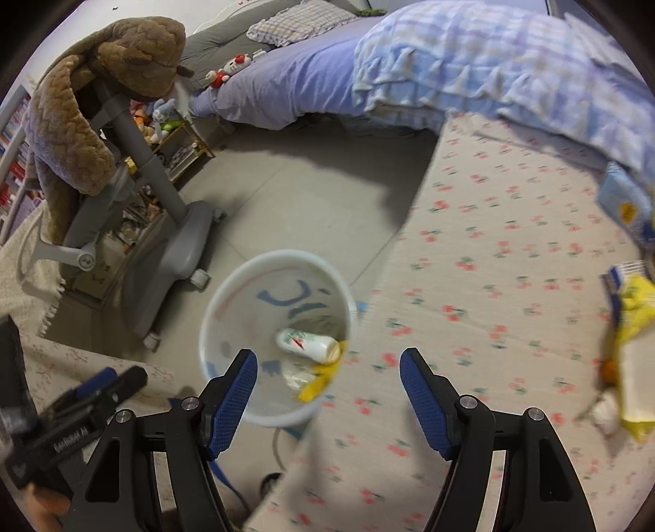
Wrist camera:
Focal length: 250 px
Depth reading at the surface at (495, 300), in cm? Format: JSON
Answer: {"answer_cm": 17.1}
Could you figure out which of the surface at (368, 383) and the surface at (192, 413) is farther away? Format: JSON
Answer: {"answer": "surface at (368, 383)"}
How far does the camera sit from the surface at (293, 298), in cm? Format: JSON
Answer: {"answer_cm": 36.4}
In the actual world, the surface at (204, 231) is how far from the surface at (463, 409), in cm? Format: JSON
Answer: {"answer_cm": 90.0}
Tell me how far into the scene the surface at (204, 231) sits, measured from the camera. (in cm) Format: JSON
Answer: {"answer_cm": 78.8}
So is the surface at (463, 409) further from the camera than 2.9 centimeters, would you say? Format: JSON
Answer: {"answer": true}
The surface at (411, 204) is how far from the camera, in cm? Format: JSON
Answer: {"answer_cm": 62.0}
